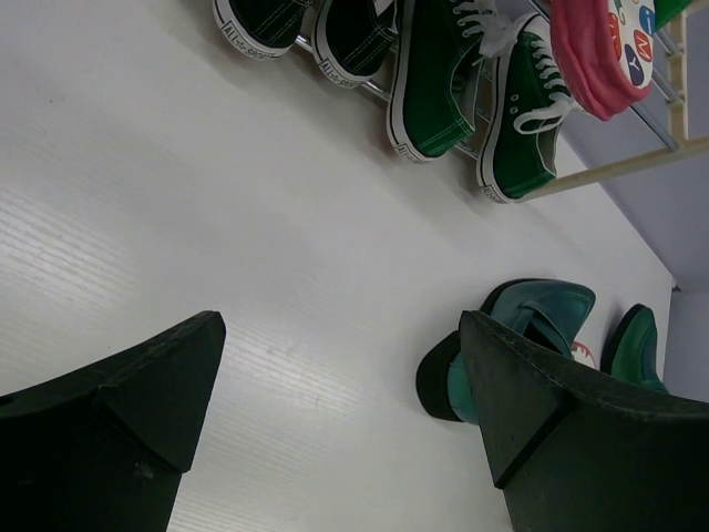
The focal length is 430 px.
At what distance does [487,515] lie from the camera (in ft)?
1.592

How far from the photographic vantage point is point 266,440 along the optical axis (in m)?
0.344

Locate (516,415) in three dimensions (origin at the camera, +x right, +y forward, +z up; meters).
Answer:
(0.037, 0.100, -0.033)

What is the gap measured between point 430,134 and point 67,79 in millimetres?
280

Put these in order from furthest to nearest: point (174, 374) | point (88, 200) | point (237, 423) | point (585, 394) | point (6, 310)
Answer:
point (237, 423)
point (88, 200)
point (6, 310)
point (174, 374)
point (585, 394)

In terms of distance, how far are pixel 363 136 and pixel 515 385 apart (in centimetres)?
37.4

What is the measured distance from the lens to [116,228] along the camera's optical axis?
0.298 metres

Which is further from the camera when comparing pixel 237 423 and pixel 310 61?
pixel 310 61

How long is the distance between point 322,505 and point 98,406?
0.337 metres

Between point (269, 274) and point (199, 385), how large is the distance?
23.5 centimetres

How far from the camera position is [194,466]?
0.311 metres

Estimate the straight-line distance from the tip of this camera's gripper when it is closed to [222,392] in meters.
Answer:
0.217

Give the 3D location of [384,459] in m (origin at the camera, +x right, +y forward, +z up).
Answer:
(0.026, 0.410, -0.178)

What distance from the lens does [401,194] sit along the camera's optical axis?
1.499 feet

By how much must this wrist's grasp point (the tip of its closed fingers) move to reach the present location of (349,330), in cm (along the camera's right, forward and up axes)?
(-0.2, 25.2, -3.8)

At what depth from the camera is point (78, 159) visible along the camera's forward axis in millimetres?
288

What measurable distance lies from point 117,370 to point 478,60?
15.86 inches

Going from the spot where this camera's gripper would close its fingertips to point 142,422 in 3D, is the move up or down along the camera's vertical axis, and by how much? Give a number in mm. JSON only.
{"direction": "down", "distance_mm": 17}

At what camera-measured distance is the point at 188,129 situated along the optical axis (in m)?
0.334

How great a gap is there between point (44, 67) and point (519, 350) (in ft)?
1.113

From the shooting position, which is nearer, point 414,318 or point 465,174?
point 414,318

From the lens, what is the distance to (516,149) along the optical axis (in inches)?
17.93

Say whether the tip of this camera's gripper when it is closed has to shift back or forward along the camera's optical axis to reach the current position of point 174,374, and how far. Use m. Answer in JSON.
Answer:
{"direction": "back", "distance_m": 0.038}

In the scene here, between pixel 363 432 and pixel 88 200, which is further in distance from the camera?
pixel 363 432

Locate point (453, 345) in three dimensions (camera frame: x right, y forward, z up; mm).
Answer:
(98, 443, -74)

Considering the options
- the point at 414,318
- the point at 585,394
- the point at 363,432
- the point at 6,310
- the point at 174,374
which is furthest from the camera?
the point at 414,318

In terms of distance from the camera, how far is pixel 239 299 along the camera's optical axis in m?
0.344
